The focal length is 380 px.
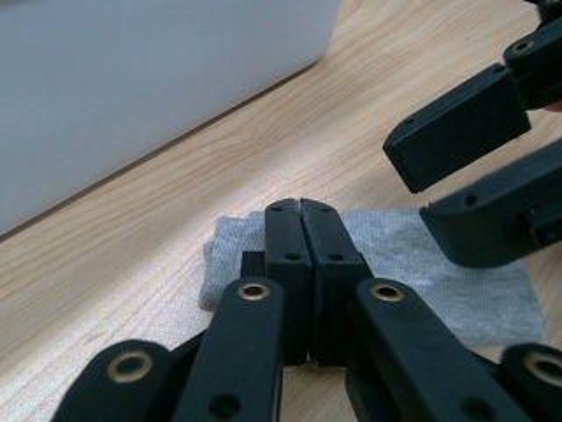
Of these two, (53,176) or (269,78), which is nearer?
(53,176)

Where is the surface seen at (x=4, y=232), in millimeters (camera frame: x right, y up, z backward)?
(-101, -8, -133)

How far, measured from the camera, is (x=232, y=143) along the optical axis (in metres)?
0.181

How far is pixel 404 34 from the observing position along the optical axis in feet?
0.932

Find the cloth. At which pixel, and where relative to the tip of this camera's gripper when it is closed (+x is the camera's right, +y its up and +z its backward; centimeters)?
(450, 271), offset (4.5, -1.0, 0.2)

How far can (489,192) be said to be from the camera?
9.0 cm

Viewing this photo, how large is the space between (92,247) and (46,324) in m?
0.030

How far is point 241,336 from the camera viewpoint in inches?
2.35

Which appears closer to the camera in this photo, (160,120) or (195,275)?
(195,275)

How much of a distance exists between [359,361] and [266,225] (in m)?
0.038

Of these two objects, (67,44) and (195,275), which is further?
(195,275)

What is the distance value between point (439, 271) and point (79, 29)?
0.126m

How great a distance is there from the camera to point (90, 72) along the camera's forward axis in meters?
0.119

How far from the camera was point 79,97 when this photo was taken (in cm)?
12.1

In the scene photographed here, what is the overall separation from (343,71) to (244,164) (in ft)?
0.354

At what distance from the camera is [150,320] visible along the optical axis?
119mm

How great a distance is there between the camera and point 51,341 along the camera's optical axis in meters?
0.110

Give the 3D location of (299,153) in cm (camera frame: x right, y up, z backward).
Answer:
(0.8, 2.7, -18.1)
